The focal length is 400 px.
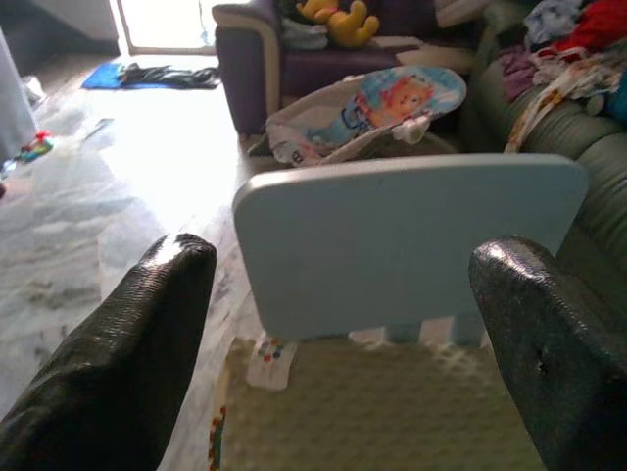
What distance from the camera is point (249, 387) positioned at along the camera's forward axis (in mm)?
415

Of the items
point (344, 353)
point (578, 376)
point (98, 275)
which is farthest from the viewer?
point (98, 275)

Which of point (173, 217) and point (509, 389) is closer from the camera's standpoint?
point (509, 389)

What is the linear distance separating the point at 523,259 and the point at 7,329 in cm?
120.1

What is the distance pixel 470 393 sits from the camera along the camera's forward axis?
17.49 inches

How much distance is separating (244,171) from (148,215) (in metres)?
0.383

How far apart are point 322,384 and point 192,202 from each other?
1.048 meters

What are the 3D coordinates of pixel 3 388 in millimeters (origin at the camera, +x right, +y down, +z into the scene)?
(-679, 322, 854)

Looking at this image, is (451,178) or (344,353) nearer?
(451,178)

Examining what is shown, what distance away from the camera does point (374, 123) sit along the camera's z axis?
140.8 centimetres

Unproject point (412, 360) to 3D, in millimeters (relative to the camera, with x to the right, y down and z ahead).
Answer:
(109, 142, 462)

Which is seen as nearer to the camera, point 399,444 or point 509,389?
point 509,389

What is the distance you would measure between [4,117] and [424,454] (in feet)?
5.534

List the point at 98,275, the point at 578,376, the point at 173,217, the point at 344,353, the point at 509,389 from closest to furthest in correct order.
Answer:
the point at 578,376 → the point at 509,389 → the point at 344,353 → the point at 98,275 → the point at 173,217

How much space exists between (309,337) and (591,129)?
95.1 cm

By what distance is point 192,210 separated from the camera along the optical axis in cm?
130.8

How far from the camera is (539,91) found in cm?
113.5

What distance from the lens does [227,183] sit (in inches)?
56.11

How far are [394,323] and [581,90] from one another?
3.190 ft

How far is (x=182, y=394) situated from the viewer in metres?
0.085

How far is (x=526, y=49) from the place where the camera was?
1.254 metres

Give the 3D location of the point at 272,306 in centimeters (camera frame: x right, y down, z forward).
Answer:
(-4.7, 7.0, 40.7)

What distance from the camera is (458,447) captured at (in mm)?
403
